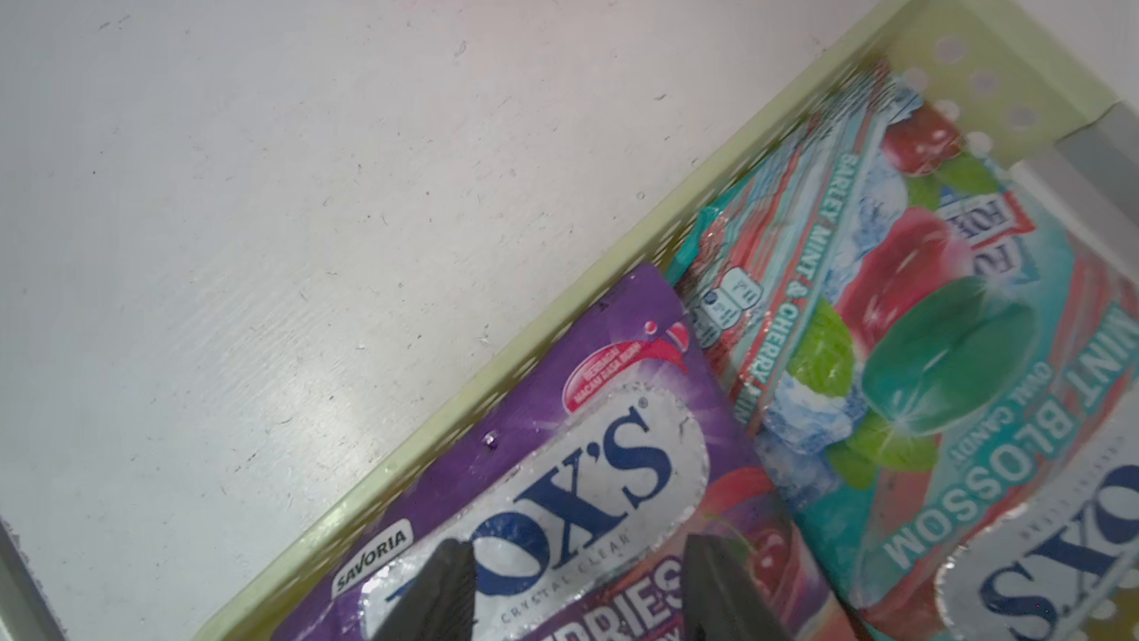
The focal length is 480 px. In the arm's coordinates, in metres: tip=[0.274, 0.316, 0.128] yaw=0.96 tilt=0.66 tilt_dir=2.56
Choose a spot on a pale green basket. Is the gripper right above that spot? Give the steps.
Pale green basket: pixel (945, 27)
Where the gripper would land: (564, 504)
Gap right in the picture ≈ 0.115 m
Gap up in the picture ≈ 0.129 m
Picture right, in the arm's axes = (cos(yaw), sin(yaw)) = (cos(0.96), sin(0.96)) = (0.574, 0.819)
Picture up, in the arm's axes = (-sin(yaw), cos(yaw)) = (-0.819, 0.574)
Move = gap right × picture right + gap up × picture up = 0.115 × (0.574, 0.819) + 0.129 × (-0.819, 0.574) = (-0.040, 0.168) m
New position = tip + move = (0.274, 0.316) + (-0.040, 0.168) = (0.234, 0.484) m
Length of the move = √((-0.040)² + 0.168²) = 0.173 m
Lined up (within 0.02 m)? 0.173 ≥ 0.02, so no
